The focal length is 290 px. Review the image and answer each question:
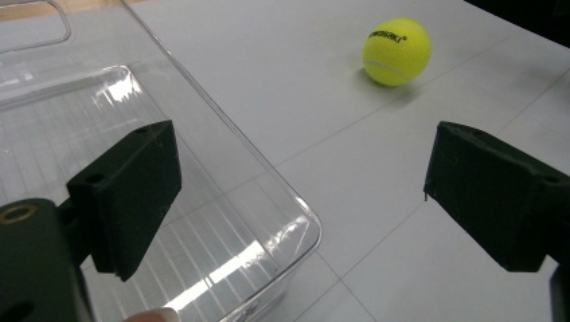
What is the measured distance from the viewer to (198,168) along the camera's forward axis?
215mm

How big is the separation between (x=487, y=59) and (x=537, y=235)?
44.0 centimetres

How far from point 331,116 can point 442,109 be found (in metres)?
0.133

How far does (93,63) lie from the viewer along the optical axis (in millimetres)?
271

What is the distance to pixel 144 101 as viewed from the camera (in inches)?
9.84

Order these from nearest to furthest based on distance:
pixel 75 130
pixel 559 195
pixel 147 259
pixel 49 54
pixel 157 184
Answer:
pixel 559 195
pixel 157 184
pixel 147 259
pixel 75 130
pixel 49 54

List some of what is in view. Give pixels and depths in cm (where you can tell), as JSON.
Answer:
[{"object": "white worktop", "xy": [323, 101], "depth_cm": 28.9}, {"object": "yellow tennis ball", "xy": [395, 52], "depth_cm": 27.7}, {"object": "clear plastic tray", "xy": [86, 121]}]

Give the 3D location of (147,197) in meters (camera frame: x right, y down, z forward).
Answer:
(-0.037, 0.010, 0.078)

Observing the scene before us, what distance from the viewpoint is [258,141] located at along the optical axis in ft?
0.793

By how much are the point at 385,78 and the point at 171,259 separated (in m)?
0.256

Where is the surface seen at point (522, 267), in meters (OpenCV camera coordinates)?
(0.055, 0.025, 0.068)

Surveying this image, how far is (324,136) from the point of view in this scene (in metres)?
0.258

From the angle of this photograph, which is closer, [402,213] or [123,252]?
[123,252]

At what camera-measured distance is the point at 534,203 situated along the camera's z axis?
62mm

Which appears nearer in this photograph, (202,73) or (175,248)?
(175,248)

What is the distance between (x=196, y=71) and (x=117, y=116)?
0.089 m

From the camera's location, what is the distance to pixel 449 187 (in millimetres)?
85

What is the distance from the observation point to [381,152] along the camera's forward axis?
25.7 cm
